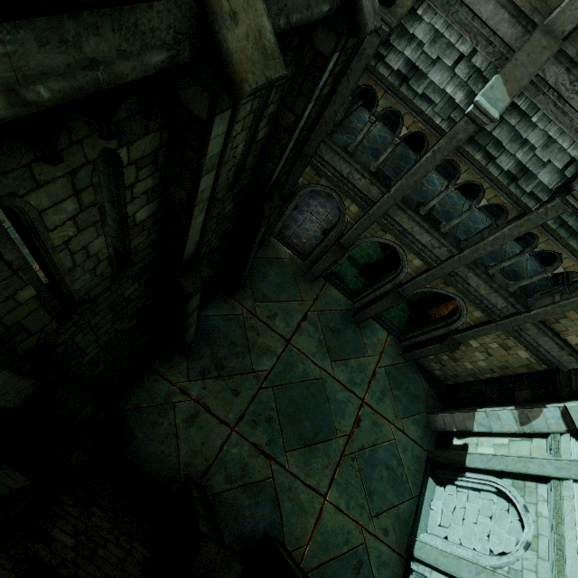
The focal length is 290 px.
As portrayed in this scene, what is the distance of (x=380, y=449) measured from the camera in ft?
40.2

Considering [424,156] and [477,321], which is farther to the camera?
[477,321]

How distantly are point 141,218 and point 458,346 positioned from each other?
13.1 metres

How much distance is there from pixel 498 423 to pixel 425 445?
344 cm

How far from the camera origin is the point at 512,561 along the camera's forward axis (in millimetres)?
8516

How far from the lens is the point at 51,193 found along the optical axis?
2.64 metres

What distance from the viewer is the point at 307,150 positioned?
994 cm

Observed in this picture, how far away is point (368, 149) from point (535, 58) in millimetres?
5892

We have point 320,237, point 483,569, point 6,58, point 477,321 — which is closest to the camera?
point 6,58

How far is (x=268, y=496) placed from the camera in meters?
9.88

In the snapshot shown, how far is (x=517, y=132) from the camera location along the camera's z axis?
750 cm

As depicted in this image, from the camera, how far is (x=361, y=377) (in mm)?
13328

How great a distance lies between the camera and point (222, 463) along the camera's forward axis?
9711 millimetres

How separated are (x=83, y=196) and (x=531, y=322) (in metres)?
13.3

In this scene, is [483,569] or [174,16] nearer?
[174,16]

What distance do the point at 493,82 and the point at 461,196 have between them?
7.72 meters

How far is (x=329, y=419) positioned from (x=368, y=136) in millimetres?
12023

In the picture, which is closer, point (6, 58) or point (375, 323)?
point (6, 58)

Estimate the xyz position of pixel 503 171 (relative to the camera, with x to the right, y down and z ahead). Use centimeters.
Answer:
(576, -317, 777)

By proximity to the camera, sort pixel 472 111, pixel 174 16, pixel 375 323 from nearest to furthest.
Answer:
pixel 174 16, pixel 472 111, pixel 375 323

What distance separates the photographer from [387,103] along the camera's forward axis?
8.19 m

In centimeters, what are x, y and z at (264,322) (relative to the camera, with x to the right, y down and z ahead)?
(-107, 146, 1244)

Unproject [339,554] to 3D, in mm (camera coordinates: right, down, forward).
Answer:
(1737, 9218, 10016)
